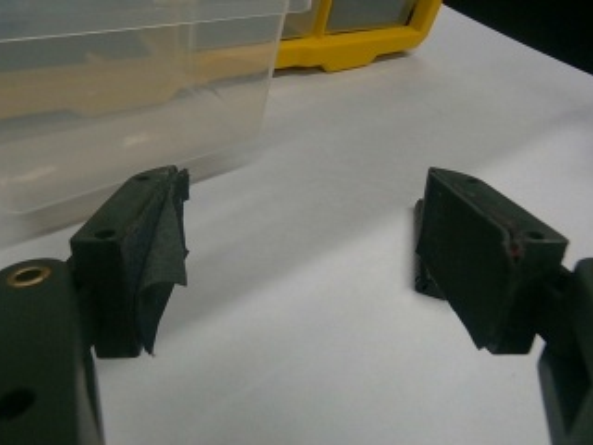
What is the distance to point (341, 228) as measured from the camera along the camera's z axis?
0.203m

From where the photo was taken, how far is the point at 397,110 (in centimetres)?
31.0

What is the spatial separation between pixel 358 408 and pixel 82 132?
135 mm

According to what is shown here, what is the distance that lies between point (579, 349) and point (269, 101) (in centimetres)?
24.2

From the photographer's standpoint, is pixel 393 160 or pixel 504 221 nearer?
pixel 504 221

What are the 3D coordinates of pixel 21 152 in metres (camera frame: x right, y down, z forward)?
(-0.088, -0.022, 0.124)

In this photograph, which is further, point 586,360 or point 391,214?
point 391,214

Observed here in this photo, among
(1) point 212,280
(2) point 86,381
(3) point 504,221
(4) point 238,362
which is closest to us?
(2) point 86,381

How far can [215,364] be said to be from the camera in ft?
0.459

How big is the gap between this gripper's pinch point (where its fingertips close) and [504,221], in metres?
0.049

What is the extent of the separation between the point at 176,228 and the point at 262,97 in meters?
0.102

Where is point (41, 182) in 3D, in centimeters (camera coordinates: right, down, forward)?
(-8.9, -1.4, 13.6)

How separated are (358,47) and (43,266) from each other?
31.3cm

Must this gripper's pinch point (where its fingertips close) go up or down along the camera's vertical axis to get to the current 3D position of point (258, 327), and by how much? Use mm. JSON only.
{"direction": "down", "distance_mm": 45}

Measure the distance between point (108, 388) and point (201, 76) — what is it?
11.4 cm

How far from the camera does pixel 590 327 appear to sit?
0.064 metres

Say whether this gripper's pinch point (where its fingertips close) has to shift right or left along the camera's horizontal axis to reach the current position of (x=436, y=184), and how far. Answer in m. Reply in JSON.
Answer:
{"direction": "right", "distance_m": 0.034}

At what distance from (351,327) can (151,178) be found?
102 mm

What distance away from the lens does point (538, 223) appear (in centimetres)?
8.2

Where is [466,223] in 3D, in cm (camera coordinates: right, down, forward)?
(3.8, 0.0, 9.1)

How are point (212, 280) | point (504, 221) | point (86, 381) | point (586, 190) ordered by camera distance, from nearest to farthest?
point (86, 381), point (504, 221), point (212, 280), point (586, 190)

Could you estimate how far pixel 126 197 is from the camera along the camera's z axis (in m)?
0.090

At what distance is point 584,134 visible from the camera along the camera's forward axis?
0.353 m

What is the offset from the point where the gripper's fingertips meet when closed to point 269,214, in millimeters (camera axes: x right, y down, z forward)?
(-14, 0, 92)

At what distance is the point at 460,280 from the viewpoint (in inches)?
3.70

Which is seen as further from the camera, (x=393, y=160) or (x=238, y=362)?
(x=393, y=160)

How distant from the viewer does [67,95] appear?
0.123 meters
